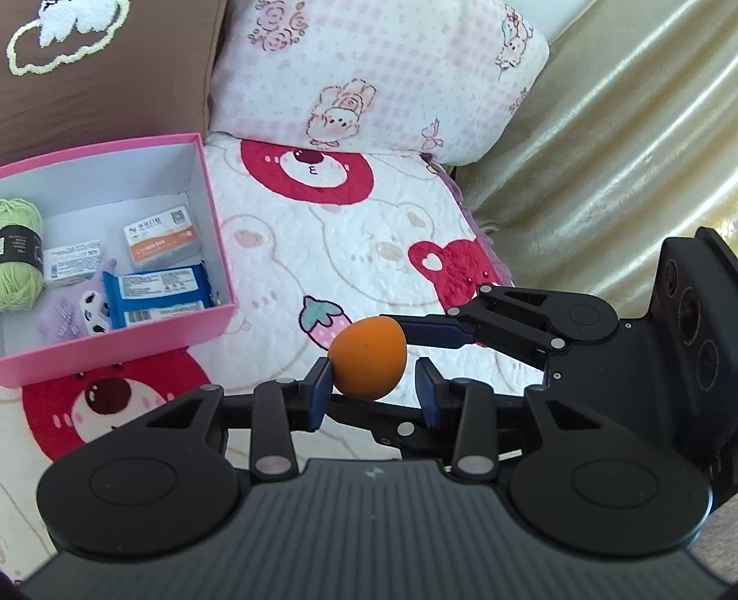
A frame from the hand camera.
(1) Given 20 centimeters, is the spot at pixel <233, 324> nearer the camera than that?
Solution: nope
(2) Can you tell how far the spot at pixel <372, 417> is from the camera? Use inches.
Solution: 5.7 inches
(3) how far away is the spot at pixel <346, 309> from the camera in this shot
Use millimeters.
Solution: 443 millimeters
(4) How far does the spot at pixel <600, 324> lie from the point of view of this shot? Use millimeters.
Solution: 150 millimeters
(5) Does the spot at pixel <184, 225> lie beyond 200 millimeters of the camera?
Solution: yep
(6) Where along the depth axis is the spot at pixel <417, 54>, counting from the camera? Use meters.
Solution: 0.448 meters
